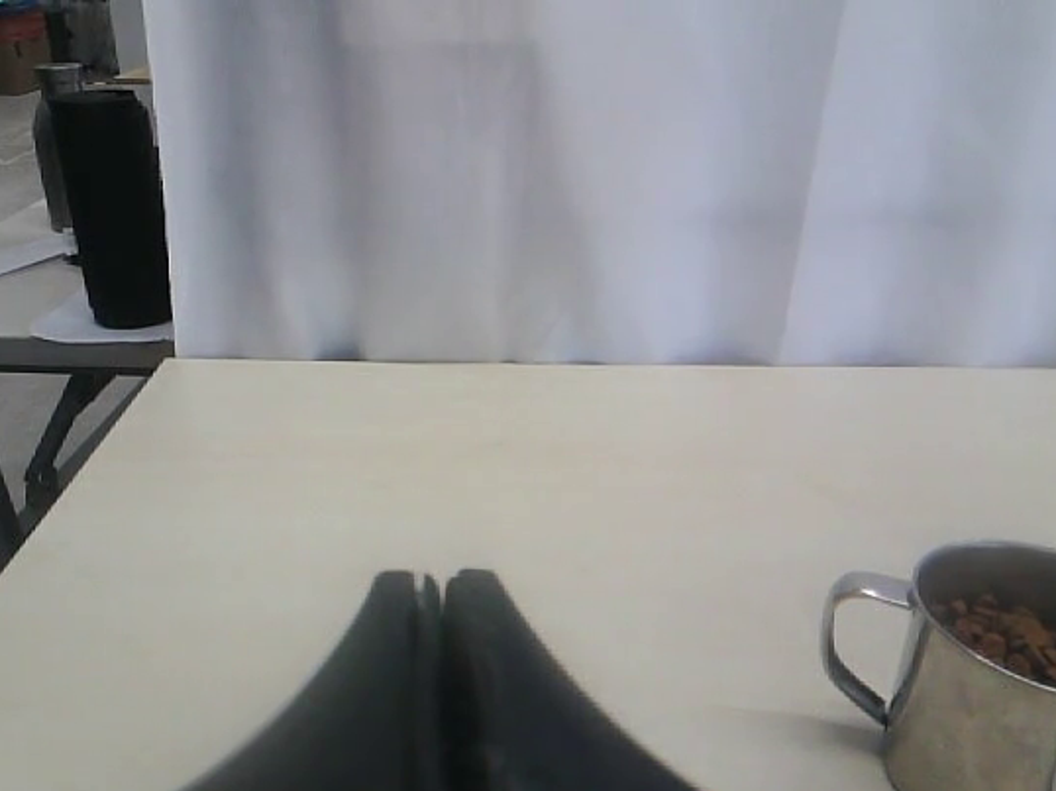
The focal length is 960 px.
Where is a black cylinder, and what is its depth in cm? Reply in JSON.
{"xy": [105, 136], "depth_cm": 65.3}
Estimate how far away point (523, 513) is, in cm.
51.6
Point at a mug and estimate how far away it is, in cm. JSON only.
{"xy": [982, 740], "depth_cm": 31.3}
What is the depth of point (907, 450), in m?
0.569
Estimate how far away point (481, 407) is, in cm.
62.4
